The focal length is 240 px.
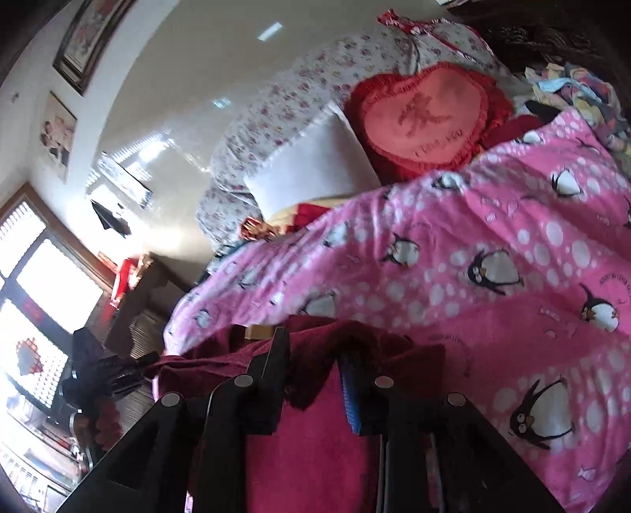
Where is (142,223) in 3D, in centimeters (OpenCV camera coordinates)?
(-124.5, -35.5, 144.7)

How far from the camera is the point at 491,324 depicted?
0.14 meters

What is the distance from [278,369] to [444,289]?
168 millimetres

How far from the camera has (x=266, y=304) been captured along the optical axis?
1.202 ft

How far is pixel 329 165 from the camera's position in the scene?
572 mm

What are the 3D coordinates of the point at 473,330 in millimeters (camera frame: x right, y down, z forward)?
(122, 44, 149)

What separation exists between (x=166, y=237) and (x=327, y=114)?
1447 mm

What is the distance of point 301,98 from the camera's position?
59.8 centimetres

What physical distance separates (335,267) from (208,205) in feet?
2.71

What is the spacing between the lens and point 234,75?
29.24 inches

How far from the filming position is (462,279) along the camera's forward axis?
183 millimetres

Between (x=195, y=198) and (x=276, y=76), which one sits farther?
(x=195, y=198)

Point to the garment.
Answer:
(307, 445)

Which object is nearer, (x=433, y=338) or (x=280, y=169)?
(x=433, y=338)

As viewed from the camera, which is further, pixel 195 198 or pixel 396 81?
pixel 195 198

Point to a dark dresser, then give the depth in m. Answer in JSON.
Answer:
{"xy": [145, 299], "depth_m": 1.534}

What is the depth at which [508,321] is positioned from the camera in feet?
0.44

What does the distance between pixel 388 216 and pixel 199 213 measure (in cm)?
89.7

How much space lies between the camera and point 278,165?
65.8 centimetres
